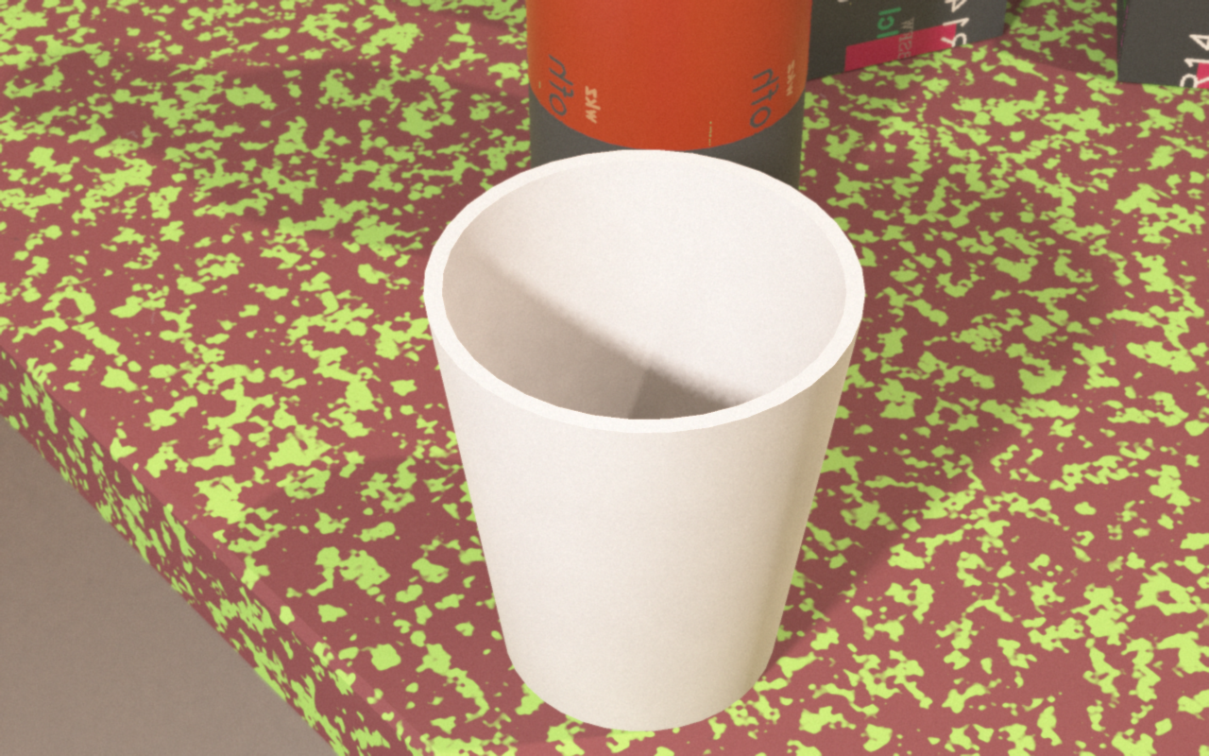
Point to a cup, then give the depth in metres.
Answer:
(642, 327), 0.452 metres

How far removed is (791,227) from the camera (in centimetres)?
42.5

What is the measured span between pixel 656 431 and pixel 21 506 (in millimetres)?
1307

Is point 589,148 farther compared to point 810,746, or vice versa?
point 589,148

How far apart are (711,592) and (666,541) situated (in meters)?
0.019

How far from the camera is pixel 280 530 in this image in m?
0.483

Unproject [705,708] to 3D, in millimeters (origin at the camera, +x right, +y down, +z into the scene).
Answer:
(18, 60, 444)

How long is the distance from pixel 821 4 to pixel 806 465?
0.662 ft

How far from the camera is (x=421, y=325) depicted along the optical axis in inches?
20.80

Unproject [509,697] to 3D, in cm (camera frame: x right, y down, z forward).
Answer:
(-1.7, 5.9, 45.1)

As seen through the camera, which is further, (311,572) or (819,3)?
(819,3)

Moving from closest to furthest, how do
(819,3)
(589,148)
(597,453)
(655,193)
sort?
(597,453)
(655,193)
(589,148)
(819,3)

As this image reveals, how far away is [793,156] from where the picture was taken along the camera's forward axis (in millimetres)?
531

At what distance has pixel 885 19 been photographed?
591 mm

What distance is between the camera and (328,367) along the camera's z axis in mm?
518

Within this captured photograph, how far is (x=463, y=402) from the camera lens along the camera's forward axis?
39.9 cm

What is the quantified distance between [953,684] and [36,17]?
30.1cm

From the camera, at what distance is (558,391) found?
17.89 inches
